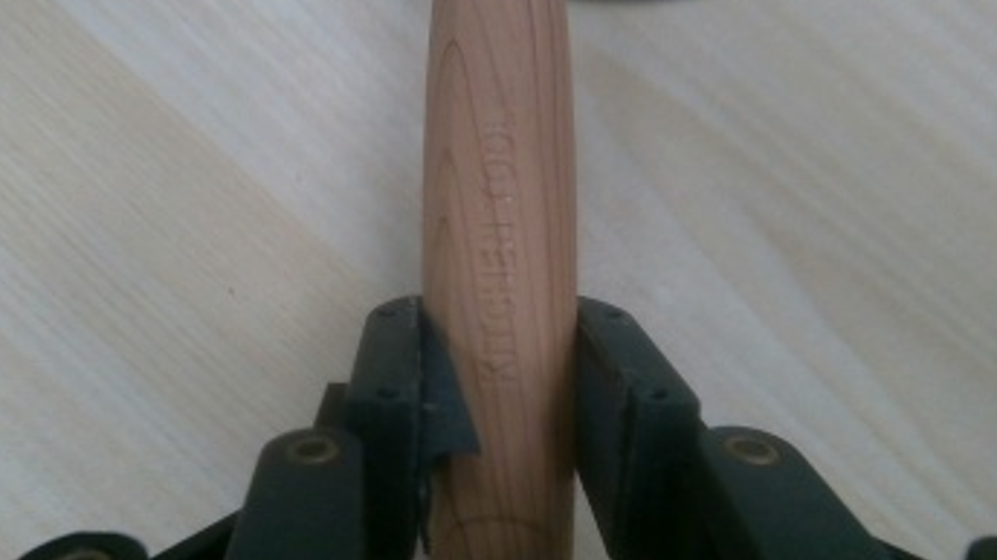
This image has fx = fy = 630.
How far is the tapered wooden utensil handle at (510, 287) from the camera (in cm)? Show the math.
Actual size ≈ 2.2 cm
Edge pixels: (424, 287), (575, 287)
Size in the image = 575 - 424 = 151 px
Distance = focal length × actual size / size in the image = 630 × 2.2 / 151 = 9.2 cm
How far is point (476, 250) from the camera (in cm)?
9.0
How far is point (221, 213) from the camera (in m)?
0.13
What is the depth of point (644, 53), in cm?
13.5
